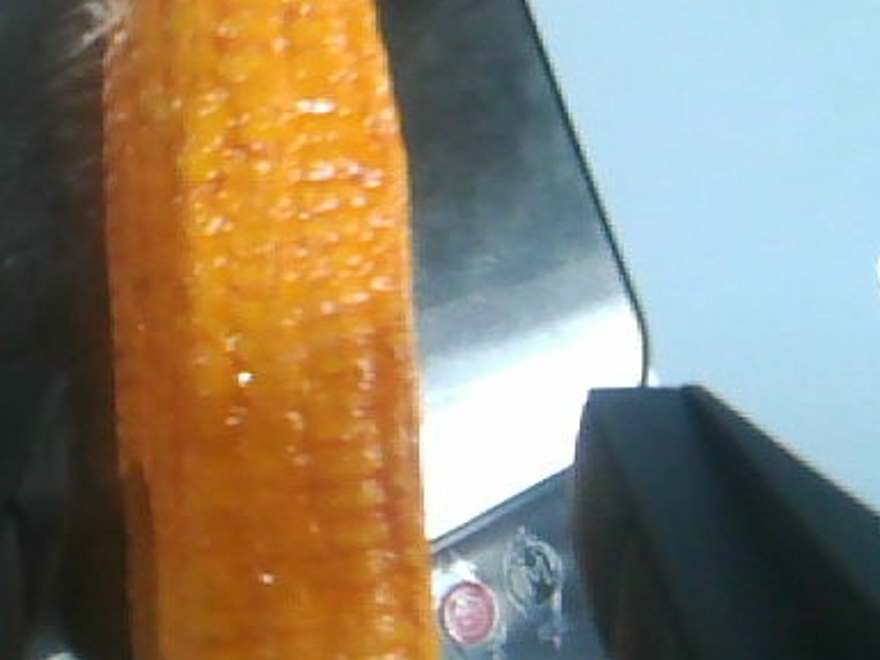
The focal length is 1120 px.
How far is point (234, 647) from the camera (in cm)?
13.6
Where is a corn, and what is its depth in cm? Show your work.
Pixel: (255, 150)
Edge pixels: (112, 299), (411, 280)
Apparent size = √((411 - 112)² + (299 - 280)²) = 300 px
Physical size ≈ 4.1 cm
Distance = focal length · physical size / apparent size = 1120 · 4.1 / 300 = 15.3 cm
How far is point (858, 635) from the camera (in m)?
0.074
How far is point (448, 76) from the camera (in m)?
0.197
